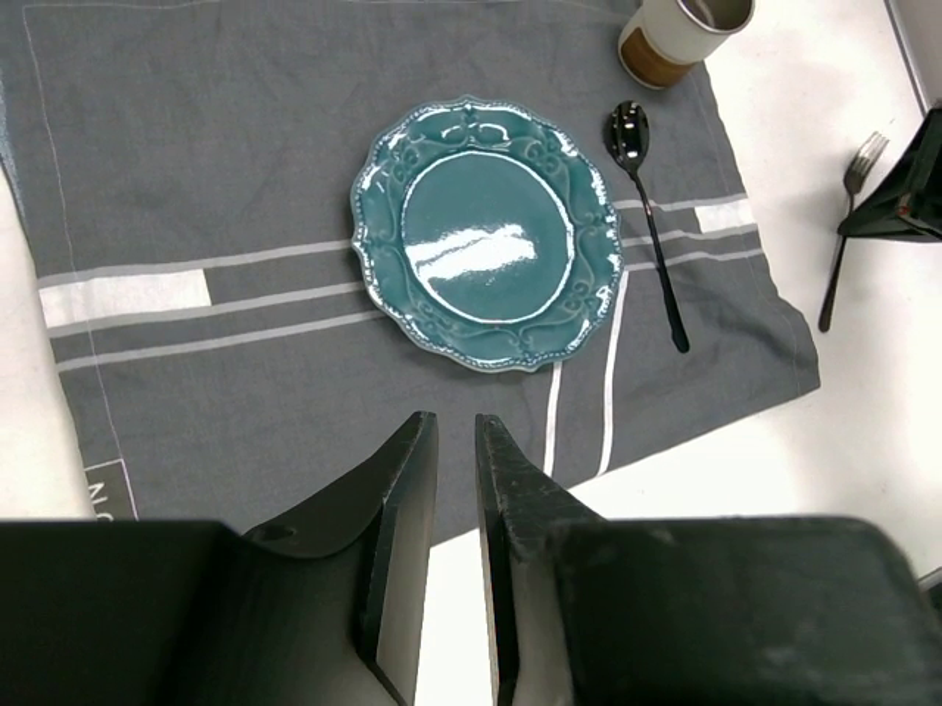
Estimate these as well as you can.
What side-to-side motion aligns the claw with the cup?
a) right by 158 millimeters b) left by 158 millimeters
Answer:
a
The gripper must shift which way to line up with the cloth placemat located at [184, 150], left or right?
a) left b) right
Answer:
a
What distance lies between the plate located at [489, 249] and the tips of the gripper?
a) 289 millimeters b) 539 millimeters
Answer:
a
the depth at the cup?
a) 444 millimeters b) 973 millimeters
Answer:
a
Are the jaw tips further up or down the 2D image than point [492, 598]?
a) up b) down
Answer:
a
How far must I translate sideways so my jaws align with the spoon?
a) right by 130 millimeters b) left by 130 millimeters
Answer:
a
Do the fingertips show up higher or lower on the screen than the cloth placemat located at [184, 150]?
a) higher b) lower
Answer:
b
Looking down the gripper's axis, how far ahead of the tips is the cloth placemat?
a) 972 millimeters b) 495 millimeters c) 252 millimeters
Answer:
c
